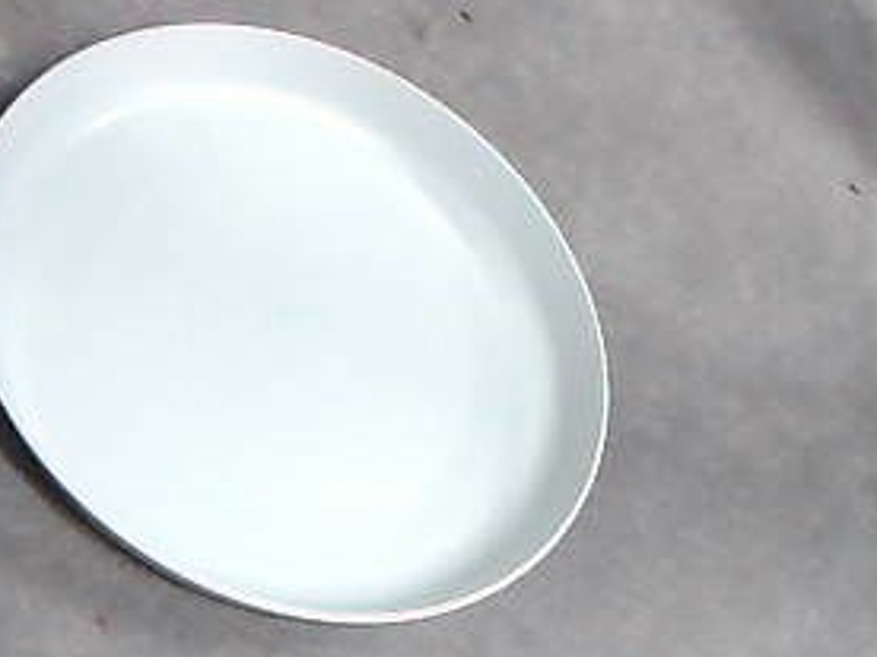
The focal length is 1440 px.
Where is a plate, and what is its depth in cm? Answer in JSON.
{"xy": [284, 322], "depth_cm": 40.4}
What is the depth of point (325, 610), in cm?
36.0
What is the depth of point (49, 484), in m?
0.357
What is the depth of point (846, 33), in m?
0.603
